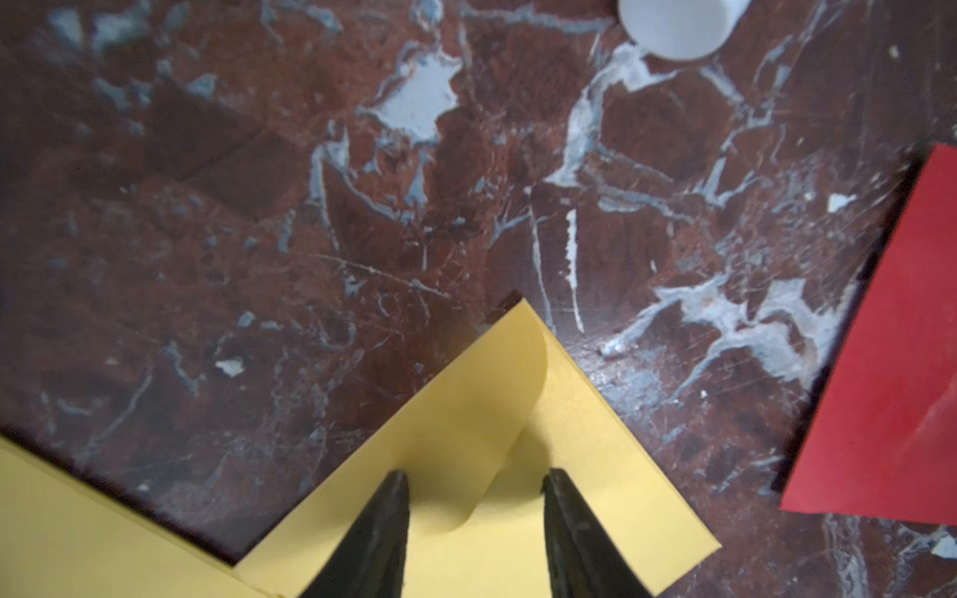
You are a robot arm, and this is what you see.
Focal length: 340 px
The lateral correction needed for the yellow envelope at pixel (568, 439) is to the right.
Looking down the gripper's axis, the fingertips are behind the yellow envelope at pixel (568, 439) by 0.9 cm.
